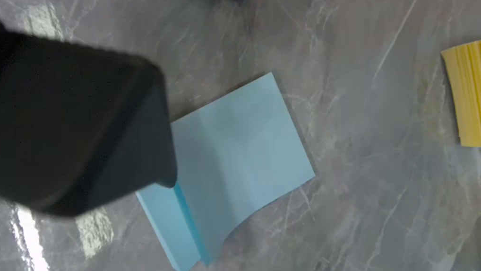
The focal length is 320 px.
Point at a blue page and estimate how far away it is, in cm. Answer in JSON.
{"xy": [244, 164], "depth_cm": 14.8}
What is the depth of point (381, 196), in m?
0.17
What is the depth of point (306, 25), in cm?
16.1
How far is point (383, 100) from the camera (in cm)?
17.2
